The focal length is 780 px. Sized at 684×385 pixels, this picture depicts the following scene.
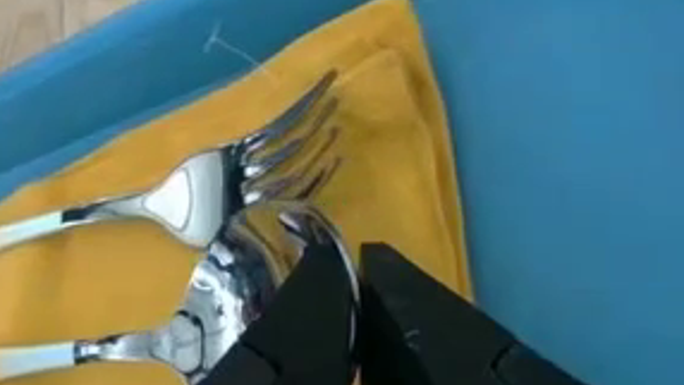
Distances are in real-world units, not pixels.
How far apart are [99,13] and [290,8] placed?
9.0 centimetres

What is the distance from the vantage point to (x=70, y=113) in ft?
0.69

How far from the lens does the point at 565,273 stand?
0.476ft

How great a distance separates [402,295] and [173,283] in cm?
10.2

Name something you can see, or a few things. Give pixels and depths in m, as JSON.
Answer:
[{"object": "spoon", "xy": [101, 352], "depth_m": 0.184}]

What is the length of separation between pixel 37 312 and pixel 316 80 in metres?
0.10

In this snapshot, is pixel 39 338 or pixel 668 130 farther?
pixel 39 338

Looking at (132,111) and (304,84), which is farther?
(132,111)

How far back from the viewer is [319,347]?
7.4cm

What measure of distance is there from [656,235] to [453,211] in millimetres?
35

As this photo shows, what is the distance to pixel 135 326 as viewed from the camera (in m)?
0.18

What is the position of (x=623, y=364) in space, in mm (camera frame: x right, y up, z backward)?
(47, -29, -137)

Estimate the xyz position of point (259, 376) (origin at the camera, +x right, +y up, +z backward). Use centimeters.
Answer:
(-0.7, -1.6, -6.8)

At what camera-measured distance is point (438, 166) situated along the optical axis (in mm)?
153

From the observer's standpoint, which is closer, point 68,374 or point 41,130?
point 68,374

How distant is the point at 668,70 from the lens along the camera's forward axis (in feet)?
0.47

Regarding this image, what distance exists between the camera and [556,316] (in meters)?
0.14

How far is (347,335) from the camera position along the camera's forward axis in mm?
78
